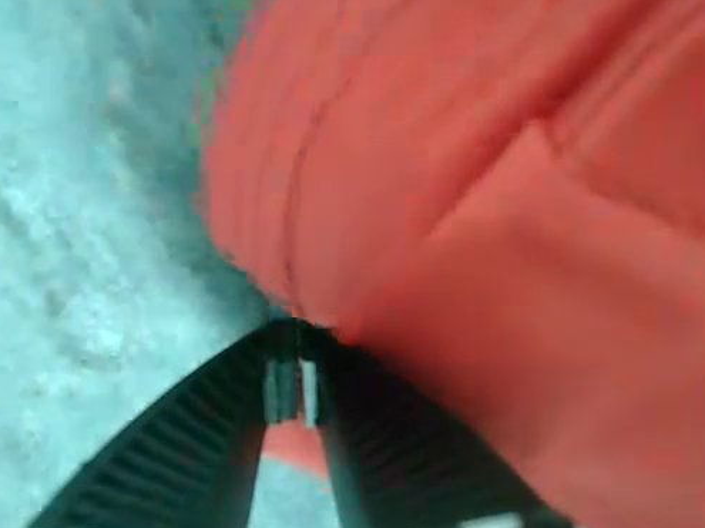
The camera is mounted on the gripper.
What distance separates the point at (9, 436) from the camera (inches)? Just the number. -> 5.4
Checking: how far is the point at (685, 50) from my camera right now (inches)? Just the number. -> 3.8
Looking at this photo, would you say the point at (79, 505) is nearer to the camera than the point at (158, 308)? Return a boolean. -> True
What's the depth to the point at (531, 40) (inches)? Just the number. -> 3.8
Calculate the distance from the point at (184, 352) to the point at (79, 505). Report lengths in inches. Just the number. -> 1.8
